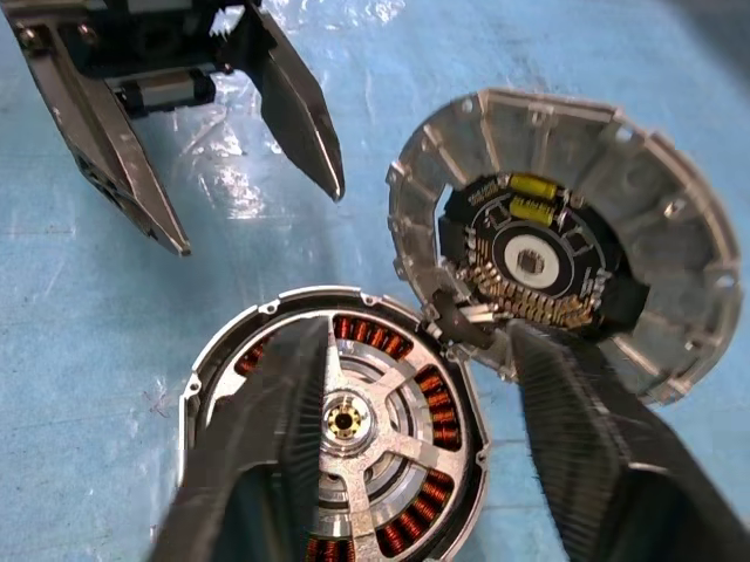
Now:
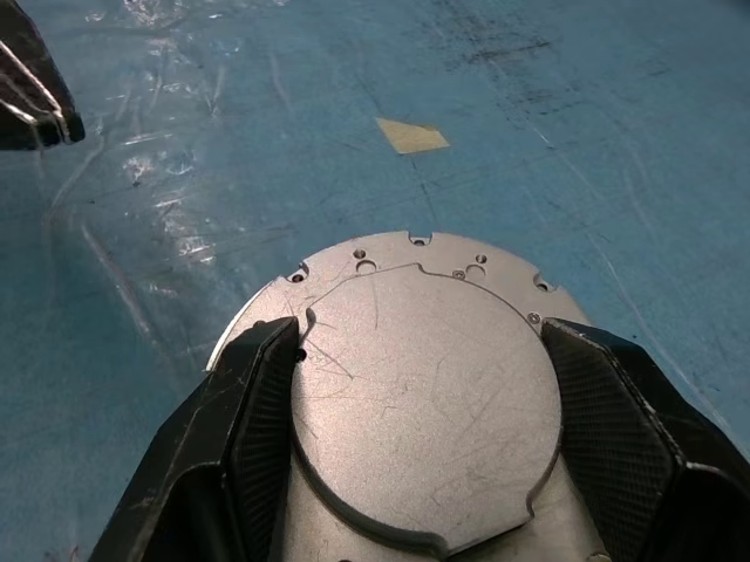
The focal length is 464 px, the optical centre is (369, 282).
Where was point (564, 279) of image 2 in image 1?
hidden
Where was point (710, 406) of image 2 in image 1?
hidden
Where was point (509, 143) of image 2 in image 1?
hidden
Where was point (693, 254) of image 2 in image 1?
hidden
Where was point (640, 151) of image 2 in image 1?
hidden
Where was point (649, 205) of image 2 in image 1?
hidden
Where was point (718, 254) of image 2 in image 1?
hidden
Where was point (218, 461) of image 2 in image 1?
on the gripper
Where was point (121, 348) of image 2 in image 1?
[214, 270]
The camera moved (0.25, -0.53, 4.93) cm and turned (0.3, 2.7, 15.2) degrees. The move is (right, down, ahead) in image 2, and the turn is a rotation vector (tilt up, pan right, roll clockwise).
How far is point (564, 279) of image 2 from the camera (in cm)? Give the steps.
Match in image 1: hidden, so can't triangulate
Depth ≈ 16.1 cm
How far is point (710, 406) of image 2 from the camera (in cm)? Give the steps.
Match in image 1: hidden, so can't triangulate
Depth ≈ 13.6 cm
